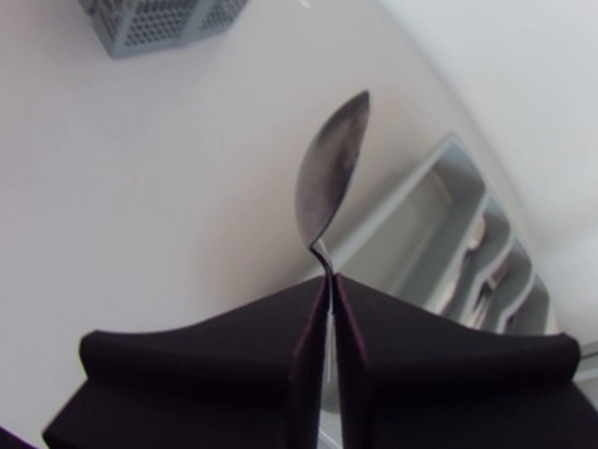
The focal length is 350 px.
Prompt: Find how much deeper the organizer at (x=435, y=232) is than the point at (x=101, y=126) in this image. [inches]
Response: 6.4

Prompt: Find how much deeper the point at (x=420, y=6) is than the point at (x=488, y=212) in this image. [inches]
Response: 6.6

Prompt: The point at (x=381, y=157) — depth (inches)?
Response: 15.2

